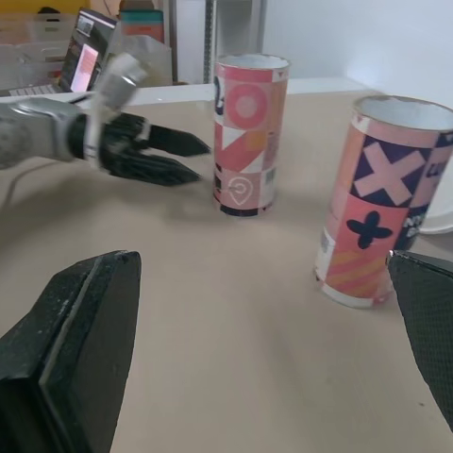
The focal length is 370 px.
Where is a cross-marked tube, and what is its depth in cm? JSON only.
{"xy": [382, 198], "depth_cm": 23.5}
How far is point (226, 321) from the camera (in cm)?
27.4
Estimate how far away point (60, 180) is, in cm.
42.0
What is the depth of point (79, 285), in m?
0.070
